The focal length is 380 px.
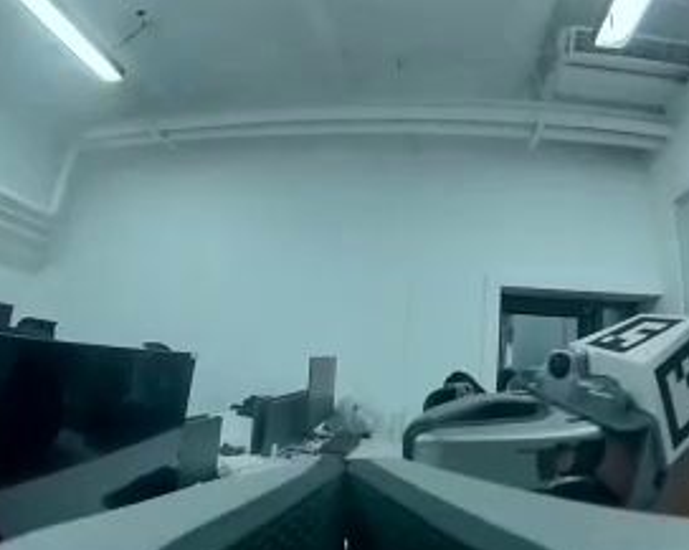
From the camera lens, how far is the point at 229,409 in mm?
2754

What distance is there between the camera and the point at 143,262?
10.411 ft

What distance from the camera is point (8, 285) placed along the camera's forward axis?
9.955ft

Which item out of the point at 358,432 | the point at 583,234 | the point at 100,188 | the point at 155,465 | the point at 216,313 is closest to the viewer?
the point at 155,465

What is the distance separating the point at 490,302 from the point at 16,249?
4.314 meters

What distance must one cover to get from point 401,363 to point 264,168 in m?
1.931

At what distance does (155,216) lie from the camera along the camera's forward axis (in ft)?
10.652

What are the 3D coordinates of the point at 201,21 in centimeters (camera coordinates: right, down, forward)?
(-108.1, -192.1, 247.7)

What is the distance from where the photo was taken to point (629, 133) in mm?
2245

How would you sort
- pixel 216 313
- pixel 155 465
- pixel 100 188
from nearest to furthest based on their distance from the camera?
pixel 155 465 → pixel 216 313 → pixel 100 188

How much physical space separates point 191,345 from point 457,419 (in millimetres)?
3051

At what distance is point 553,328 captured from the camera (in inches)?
107.68

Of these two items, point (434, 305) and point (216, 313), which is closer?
point (434, 305)

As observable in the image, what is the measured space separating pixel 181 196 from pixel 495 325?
2.805 metres

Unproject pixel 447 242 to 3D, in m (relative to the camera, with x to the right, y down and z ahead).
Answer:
(0.742, -0.239, 2.701)

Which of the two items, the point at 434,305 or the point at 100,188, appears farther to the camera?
the point at 100,188

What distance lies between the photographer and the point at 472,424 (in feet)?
0.639

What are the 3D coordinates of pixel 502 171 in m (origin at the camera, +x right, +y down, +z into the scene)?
(1.204, -0.791, 2.729)

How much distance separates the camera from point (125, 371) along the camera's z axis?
0.569 m

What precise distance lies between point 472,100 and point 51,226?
4.226m

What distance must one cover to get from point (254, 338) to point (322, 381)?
3.213 ft

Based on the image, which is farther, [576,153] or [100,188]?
[100,188]

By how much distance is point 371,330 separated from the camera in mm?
2675
